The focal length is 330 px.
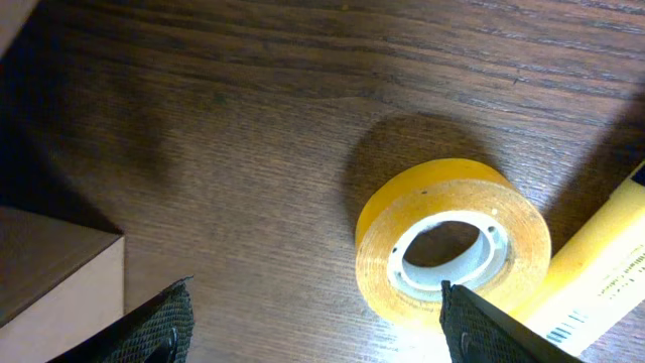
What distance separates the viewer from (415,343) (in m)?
0.14

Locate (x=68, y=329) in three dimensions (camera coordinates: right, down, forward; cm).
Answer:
(-8.5, 5.1, 11.0)

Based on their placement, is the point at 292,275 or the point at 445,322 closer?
the point at 445,322

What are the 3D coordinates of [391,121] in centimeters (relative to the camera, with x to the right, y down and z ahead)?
(2.3, -1.9, 10.3)

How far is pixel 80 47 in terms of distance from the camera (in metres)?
0.11

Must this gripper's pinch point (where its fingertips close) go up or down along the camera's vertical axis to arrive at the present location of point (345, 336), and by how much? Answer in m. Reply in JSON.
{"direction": "down", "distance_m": 0.031}

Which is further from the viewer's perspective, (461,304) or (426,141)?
(426,141)

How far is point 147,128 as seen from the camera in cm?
11.3

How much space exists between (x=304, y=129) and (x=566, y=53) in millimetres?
79

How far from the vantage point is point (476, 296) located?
81 mm

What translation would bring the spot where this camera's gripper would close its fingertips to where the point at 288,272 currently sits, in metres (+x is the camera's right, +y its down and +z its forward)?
(-0.012, 0.002, 0.034)

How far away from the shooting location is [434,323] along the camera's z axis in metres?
0.11

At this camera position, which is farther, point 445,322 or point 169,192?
point 169,192

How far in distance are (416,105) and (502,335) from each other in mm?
65

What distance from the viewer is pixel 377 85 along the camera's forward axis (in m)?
0.10

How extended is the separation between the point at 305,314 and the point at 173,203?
6.9 centimetres

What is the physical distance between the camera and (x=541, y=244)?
0.09 metres

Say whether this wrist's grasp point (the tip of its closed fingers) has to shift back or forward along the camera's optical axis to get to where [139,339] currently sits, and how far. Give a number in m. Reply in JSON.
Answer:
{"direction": "back", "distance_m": 0.027}

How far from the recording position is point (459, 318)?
8.4cm

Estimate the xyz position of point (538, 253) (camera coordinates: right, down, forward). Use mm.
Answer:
(63, 21, 94)

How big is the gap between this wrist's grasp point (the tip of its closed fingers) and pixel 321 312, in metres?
0.04

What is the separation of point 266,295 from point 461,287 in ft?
0.26

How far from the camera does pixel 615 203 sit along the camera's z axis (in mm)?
95

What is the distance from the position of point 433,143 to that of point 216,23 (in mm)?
77
